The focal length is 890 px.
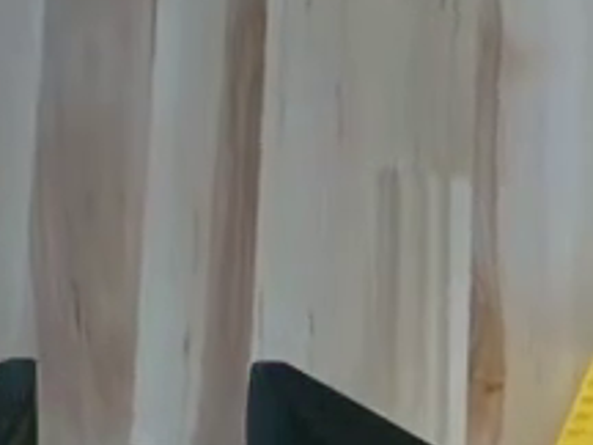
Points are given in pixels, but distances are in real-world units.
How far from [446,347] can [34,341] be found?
0.538ft

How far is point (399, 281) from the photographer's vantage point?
14.65 inches

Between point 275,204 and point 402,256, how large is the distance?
56 millimetres

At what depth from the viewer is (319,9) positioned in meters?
0.37

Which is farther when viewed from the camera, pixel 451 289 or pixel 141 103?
pixel 451 289

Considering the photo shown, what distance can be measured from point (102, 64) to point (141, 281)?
0.09 m

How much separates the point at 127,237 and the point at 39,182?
40 millimetres

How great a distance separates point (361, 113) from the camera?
0.37 meters

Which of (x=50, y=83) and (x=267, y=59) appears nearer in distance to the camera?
(x=50, y=83)

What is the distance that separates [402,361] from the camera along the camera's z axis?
36.9 cm

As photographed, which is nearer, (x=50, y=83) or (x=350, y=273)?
(x=50, y=83)

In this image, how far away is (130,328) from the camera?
0.33m

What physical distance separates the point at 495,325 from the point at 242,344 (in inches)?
4.14

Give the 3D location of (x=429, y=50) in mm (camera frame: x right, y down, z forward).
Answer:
(51, -70, 387)

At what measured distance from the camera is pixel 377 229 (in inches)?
14.62

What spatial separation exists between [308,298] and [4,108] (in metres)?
0.14

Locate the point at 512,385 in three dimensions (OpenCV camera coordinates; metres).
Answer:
(0.083, 0.066, 0.385)

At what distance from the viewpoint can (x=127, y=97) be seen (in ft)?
1.12

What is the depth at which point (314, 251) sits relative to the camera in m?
0.36

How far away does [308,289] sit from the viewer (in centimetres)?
35.9

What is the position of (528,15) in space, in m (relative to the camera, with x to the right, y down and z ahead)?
(0.092, -0.086, 0.405)
